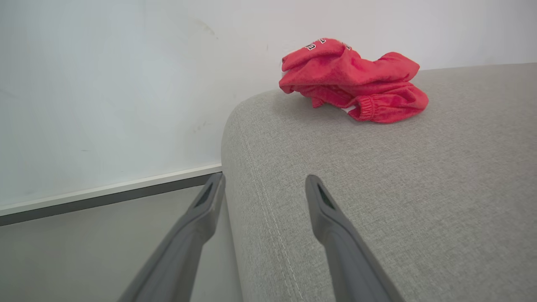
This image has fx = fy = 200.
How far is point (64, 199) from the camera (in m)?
0.55
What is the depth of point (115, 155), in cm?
52.5
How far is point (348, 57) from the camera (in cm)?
20.4
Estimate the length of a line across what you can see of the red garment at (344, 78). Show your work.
Actual size ≈ 18.3 cm
Edge pixels: (282, 65), (427, 97)
Apparent size = √((427 - 282)² + (97 - 65)²) = 148 px
